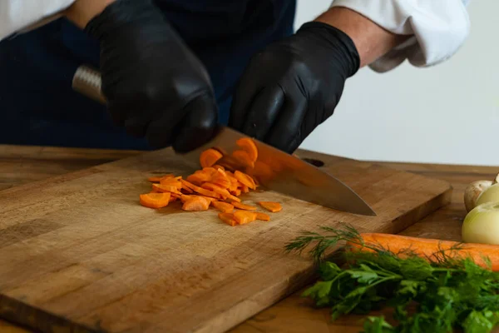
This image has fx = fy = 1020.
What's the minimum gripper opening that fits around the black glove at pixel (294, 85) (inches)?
about 3.7 in

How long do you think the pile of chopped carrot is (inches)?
about 5.2 in

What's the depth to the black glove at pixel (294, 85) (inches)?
about 40.0 in

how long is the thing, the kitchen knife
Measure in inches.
about 12.6 in

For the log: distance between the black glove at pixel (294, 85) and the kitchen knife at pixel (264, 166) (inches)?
about 3.4 in

